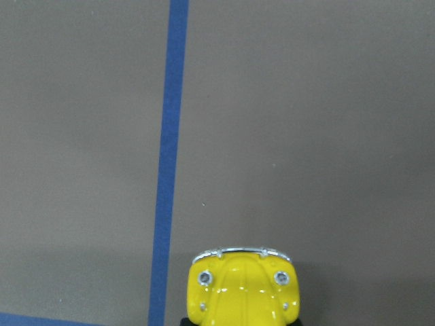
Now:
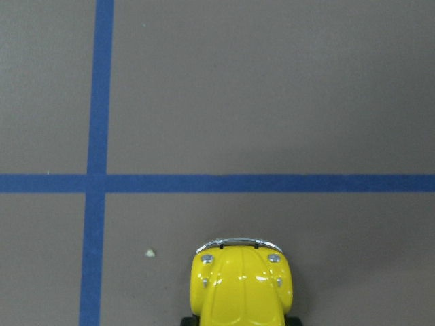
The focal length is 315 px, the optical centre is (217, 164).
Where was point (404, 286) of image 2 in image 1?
out of view
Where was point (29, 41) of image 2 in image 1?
[95, 207]
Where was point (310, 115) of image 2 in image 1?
[349, 301]
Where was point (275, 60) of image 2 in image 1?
[327, 248]
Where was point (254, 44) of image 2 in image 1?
[309, 230]
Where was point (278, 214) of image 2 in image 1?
out of view
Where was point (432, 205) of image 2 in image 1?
out of view
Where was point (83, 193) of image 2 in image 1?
out of view
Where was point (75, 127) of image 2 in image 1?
[137, 290]
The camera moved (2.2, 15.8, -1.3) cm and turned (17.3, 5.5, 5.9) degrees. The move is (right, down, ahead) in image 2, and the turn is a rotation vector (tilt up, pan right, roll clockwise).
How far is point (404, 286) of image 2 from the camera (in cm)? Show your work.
In image 1: out of view, so can't triangulate
Depth by eye ~ 16.8 cm
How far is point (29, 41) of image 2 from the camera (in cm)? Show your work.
In image 1: (95, 207)
Lens distortion: small
Without the rotation = (95, 207) rotated by (-17.3, -5.5, -5.9) degrees = (55, 333)
Shift in y = 333 - 41 = 292 px
Pixels from centre = 333 - 164 = 169 px
Depth = (focal length * move down - pixels from centre * move ahead) / shift = (315 * 15.8 - 169 * (-1.3)) / 292 = (4977 - (-219.7)) / 292 = 5196.7 / 292 = 17.8 cm
